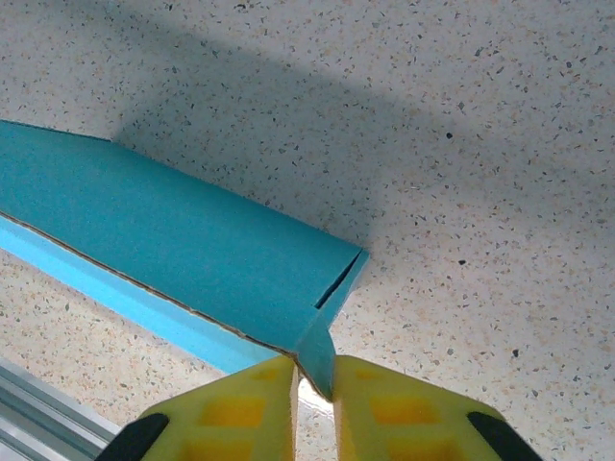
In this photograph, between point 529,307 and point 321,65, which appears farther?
point 321,65

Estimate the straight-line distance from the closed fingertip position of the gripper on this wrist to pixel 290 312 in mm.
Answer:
18

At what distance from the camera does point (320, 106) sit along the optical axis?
23.6 cm

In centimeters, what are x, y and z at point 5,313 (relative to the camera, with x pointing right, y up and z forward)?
(-24.1, -6.3, 29.5)

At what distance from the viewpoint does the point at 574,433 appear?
0.208 m

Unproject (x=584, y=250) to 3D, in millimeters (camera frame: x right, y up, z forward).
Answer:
(152, -9, 205)

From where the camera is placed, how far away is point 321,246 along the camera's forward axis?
195mm

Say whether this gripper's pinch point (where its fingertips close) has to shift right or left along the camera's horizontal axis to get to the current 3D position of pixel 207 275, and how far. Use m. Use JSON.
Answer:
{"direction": "left", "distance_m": 0.032}

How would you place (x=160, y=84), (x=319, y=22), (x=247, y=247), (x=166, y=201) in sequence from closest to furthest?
1. (x=247, y=247)
2. (x=166, y=201)
3. (x=319, y=22)
4. (x=160, y=84)

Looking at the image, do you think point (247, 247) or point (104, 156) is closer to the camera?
point (247, 247)

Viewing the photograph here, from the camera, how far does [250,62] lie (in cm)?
24.6

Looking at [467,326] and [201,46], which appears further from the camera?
[201,46]

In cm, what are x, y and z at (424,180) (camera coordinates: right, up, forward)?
(6.8, 3.2, 22.3)

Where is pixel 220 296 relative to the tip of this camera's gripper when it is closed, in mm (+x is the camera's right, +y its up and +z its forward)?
(-26, 18, 10)

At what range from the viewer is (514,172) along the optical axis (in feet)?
0.696

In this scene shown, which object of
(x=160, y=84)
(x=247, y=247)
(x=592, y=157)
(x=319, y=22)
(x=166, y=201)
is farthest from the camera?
(x=160, y=84)

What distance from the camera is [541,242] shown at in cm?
21.0

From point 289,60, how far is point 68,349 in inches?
10.40

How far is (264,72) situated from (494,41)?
0.138 metres

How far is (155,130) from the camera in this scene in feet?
0.860

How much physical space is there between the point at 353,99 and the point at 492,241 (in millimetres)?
118

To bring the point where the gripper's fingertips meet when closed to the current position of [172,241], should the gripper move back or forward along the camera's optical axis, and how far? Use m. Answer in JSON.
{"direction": "forward", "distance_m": 0.036}

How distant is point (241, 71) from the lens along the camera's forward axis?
0.247 metres

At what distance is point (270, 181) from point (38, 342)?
0.224 meters

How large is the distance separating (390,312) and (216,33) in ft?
0.706

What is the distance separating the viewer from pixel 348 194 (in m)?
0.233

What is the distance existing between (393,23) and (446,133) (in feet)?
0.243
